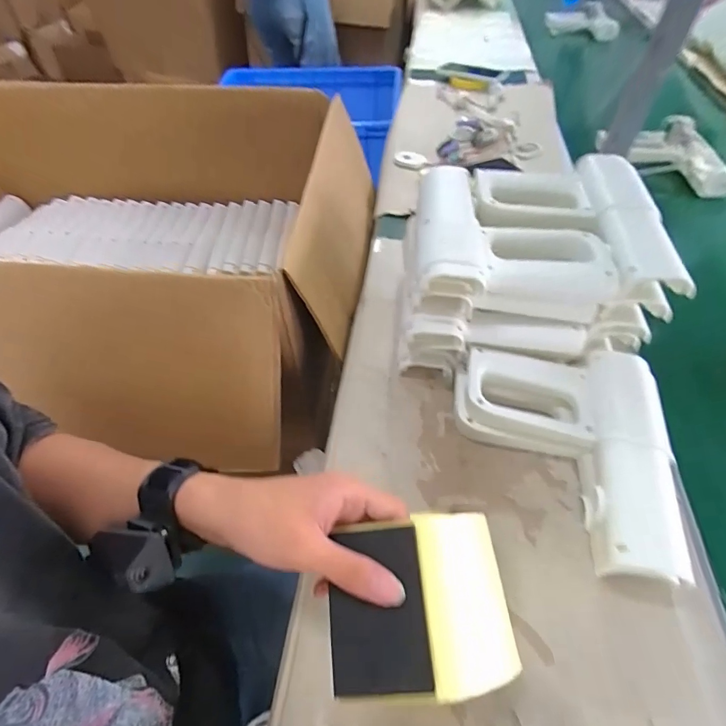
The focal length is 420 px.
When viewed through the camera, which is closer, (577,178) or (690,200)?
(577,178)

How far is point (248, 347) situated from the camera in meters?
0.427

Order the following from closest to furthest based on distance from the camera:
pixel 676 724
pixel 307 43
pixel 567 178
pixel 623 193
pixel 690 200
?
pixel 676 724 → pixel 623 193 → pixel 567 178 → pixel 690 200 → pixel 307 43

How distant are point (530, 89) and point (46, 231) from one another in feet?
3.657

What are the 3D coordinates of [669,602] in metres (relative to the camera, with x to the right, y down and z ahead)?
(0.243, 0.190, 0.334)

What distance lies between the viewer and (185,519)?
0.935 ft

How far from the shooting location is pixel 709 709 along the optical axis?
0.303 meters

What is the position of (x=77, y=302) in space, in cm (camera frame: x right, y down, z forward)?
(-28.1, -5.9, 41.5)

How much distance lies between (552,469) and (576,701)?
0.181 metres

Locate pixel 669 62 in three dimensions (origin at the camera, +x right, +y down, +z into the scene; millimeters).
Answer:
(377, -369, 517)

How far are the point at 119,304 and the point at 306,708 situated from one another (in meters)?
0.387

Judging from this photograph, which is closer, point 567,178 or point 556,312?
point 556,312

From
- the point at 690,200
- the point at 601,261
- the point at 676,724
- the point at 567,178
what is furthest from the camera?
the point at 690,200

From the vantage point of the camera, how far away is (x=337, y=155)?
68.4 centimetres

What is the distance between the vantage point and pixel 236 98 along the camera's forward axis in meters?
0.733

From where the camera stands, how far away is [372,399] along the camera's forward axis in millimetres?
472

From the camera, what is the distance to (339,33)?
1.683 m

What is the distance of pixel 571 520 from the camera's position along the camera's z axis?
38.5cm

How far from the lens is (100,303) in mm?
416

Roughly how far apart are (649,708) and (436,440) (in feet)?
0.829

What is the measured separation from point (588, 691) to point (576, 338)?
293mm

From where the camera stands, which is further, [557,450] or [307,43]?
[307,43]

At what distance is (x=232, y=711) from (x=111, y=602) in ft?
0.585
